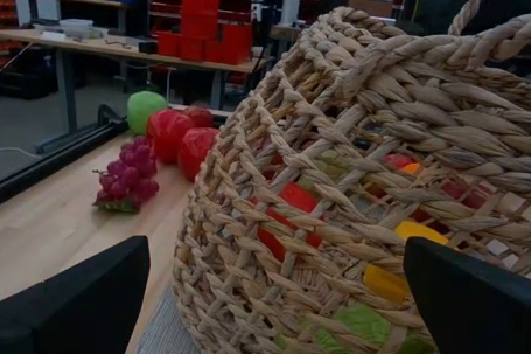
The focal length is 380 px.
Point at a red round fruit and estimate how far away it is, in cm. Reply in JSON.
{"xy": [197, 140], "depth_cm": 53.3}
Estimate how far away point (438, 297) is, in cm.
9.1
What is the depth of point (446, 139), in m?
0.136
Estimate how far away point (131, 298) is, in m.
0.093
